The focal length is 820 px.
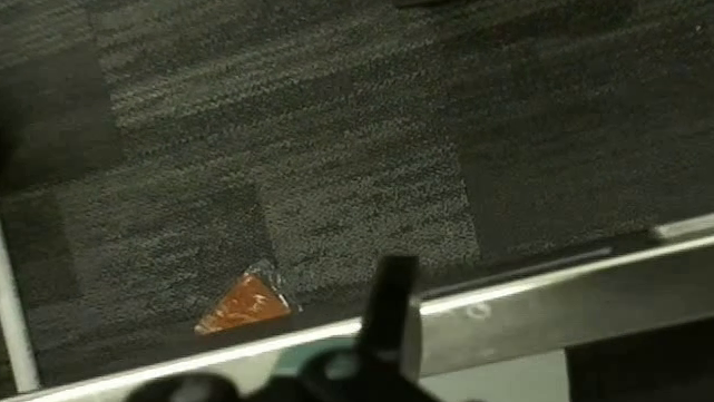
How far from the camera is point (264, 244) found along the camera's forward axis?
1.300 m

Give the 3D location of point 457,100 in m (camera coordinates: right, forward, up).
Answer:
(0.144, 1.172, 0.144)

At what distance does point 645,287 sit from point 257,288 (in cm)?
113.3

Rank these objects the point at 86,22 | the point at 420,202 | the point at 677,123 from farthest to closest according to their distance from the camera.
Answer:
the point at 86,22 → the point at 420,202 → the point at 677,123

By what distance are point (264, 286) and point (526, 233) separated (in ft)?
1.379

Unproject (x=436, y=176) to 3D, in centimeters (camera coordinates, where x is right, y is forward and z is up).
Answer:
(11.6, 119.2, 3.6)

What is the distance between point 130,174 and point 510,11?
658mm

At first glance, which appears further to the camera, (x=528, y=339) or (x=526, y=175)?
(x=526, y=175)

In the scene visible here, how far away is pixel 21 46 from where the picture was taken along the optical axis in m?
1.454

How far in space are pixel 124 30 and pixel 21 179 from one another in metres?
0.313

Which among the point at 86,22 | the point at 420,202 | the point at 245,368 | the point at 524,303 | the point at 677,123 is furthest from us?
the point at 86,22

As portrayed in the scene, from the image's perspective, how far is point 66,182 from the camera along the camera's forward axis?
1.434 metres

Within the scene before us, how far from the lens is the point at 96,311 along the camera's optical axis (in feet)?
4.665

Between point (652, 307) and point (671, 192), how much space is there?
93.1 cm

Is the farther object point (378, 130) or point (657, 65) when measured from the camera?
point (378, 130)

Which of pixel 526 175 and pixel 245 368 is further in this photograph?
pixel 526 175

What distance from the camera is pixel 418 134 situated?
1198 millimetres

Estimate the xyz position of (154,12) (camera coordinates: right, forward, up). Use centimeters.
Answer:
(-30.3, 135.2, 28.7)

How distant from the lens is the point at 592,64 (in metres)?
1.095

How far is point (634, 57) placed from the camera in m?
1.072

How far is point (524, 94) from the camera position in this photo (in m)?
1.134

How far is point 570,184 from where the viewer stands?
1.118m

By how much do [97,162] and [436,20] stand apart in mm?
604
